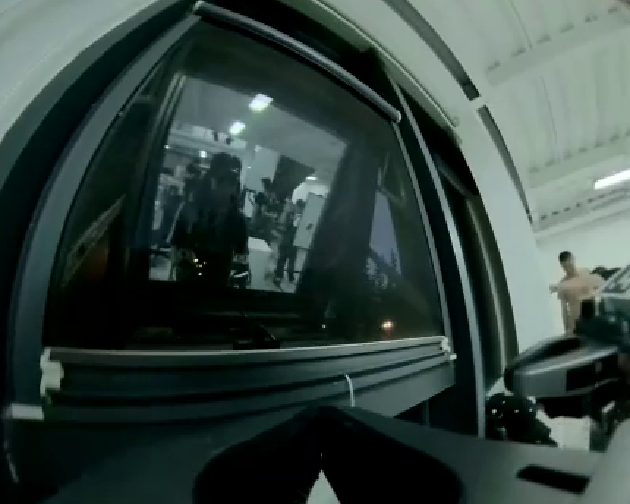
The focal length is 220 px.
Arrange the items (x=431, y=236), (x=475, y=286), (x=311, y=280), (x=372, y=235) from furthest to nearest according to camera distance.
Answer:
(x=475, y=286)
(x=431, y=236)
(x=372, y=235)
(x=311, y=280)

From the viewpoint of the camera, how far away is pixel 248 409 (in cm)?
17.9

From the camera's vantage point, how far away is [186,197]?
24.9 centimetres

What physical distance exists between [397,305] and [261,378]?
0.29 metres

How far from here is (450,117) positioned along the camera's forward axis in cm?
132.3

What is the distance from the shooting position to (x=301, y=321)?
0.897 ft

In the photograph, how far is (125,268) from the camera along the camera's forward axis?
185 mm

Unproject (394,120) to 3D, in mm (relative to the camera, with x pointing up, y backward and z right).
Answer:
(461, -710, 269)

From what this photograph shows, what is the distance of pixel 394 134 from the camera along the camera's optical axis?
68.5 cm

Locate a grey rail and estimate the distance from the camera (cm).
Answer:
(242, 353), 20.7 cm

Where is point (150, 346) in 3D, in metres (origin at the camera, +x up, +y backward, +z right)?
(-0.085, -0.172, -0.161)

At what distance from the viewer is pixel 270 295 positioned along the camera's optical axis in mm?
265

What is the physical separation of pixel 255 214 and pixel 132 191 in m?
0.15

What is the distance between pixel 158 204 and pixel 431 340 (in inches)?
20.10

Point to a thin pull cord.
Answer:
[352,394]

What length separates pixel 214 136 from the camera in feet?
0.99

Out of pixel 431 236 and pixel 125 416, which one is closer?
pixel 125 416

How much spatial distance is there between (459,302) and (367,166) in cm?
39.2

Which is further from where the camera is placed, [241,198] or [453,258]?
[453,258]
